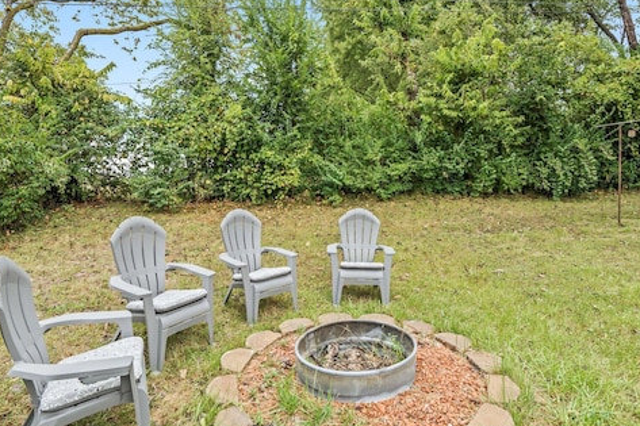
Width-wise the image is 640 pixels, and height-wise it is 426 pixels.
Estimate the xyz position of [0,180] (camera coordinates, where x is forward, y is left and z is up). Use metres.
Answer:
(5.80, 4.27, 0.44)

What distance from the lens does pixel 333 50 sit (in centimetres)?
1522

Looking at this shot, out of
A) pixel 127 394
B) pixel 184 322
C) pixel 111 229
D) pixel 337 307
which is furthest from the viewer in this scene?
pixel 111 229

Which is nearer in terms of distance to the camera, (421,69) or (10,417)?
(10,417)

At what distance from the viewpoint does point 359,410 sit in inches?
91.0

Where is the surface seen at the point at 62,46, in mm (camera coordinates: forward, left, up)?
(10622, 6411, 4170)

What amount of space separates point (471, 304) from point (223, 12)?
673 centimetres

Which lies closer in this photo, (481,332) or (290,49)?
(481,332)

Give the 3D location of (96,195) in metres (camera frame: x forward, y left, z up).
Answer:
(7.92, 4.09, 0.33)

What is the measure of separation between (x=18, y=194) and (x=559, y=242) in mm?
7571

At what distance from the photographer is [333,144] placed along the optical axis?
8559 millimetres

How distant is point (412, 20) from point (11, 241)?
10.9 meters

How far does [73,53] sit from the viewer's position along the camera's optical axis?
10819 millimetres

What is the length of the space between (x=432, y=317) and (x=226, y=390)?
1823mm

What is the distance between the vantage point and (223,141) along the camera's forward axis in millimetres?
7752

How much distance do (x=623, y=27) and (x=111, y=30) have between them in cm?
1474

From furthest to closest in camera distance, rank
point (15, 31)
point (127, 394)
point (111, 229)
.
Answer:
point (15, 31) > point (111, 229) > point (127, 394)

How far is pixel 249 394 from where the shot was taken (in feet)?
8.12

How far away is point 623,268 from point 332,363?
3997 mm

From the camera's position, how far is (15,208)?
6131 millimetres

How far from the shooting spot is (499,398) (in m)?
2.37

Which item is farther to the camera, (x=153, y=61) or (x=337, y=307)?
(x=153, y=61)

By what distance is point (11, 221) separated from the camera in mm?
6184
